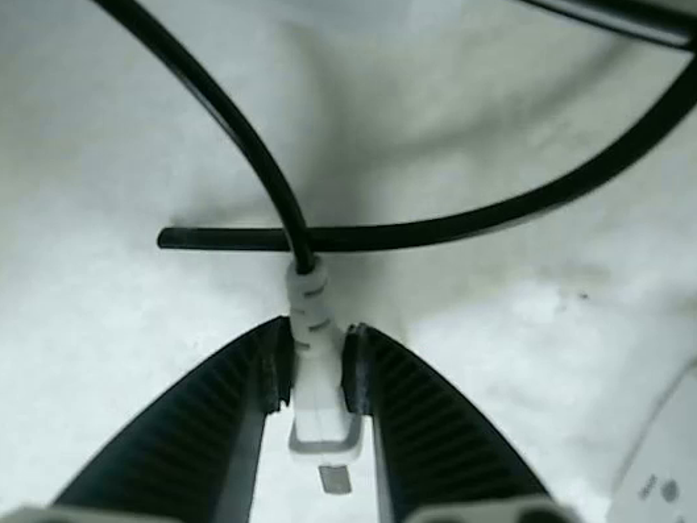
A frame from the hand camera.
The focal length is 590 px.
camera depth of the point at <320, 170>: 111 mm.
lens-to-point at <113, 154> distance: 112 mm.
Euclidean distance the white two-prong plug at <323, 403> to the point at <62, 277>: 61 mm.
the white two-prong plug at <323, 403> camera distance: 123 mm.
the white outlet socket at <689, 480> depth: 120 mm.
depth reading for the point at <303, 189>: 113 mm.
